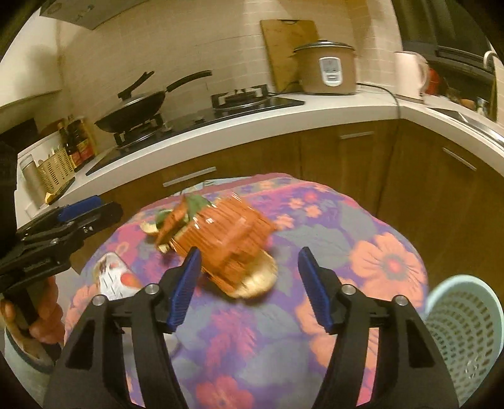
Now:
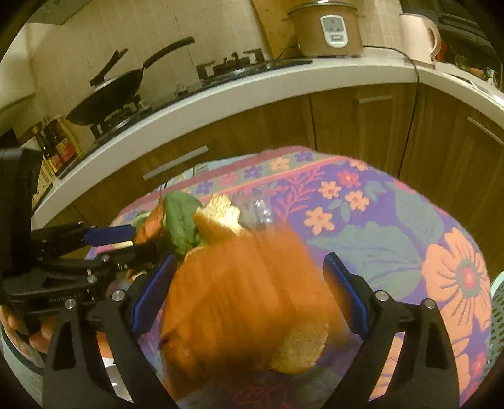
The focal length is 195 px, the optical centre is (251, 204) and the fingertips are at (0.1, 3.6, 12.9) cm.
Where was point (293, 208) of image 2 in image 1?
[269, 214]
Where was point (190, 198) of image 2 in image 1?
[204, 200]
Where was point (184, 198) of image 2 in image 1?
[200, 199]
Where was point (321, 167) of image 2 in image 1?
[294, 188]
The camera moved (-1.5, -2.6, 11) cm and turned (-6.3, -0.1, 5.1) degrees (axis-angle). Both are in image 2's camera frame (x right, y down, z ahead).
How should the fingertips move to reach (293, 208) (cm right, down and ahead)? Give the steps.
In image 1: (269, 214)
Lens distortion: small
Without the rotation = (269, 214) rotated by (6.3, 0.1, -5.1) degrees = (269, 191)
Shift in x = 269 − 293 = -24 px
Pixels from centre = 269 − 251 = 18 px
Depth = (focal length × move right − pixels from centre × move ahead) / shift = (195 × (-1.5) − 18 × 11) / (-24) = (-292.5 − 198) / (-24) = -490.5 / (-24) = 20.4 cm
Right of the camera = (x − centre x) × depth / focal length = (293 − 251) × 20.4 / 195 = 4.4 cm
Down from the camera = (y − centre y) × depth / focal length = (208 − 204) × 20.4 / 195 = 0.4 cm
From the fingertips = (right, down, depth) − fingertips = (4.4, 0.4, 20.4) − (0.1, 3.6, 12.9) = (4.3, -3.2, 7.5) cm
Between the fingers? no
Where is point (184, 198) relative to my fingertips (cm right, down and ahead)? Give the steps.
In image 1: (200, 199)
Lens distortion: small
Without the rotation = (200, 199) rotated by (6.3, 0.1, -5.1) degrees = (199, 182)
Shift in y = 182 − 198 = -16 px
Pixels from centre = 182 − 204 = -22 px
Depth = (focal length × move down − pixels from centre × move ahead) / shift = (195 × (-2.6) − (-22) × 11) / (-16) = (-507 − (-242)) / (-16) = -265 / (-16) = 16.6 cm
Right of the camera ≈ -6.0 cm
Down from the camera ≈ -0.5 cm
From the fingertips = (right, down, depth) − fingertips = (-6.0, -0.5, 16.6) − (0.1, 3.6, 12.9) = (-6.1, -4.1, 3.7) cm
Between the fingers? no
